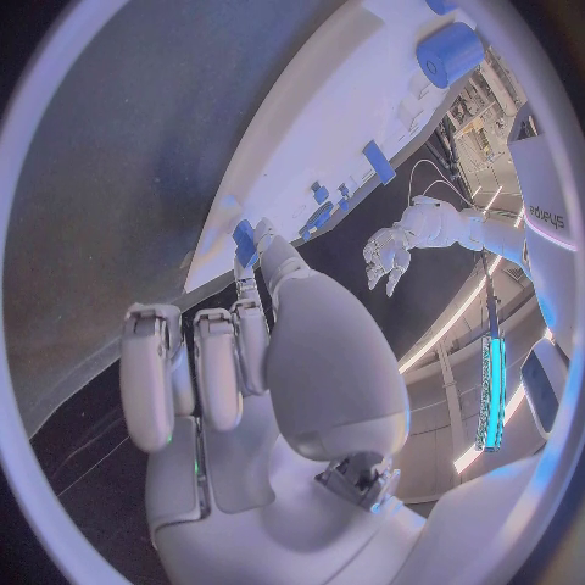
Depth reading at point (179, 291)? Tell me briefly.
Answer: The camera sees point (179, 291) at a depth of 16.1 centimetres.
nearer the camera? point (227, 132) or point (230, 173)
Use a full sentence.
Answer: Weighing point (227, 132) against point (230, 173) for camera distance, the nearer is point (227, 132).
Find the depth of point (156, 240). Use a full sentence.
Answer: As far as I can tell, point (156, 240) is 8.1 centimetres from the camera.
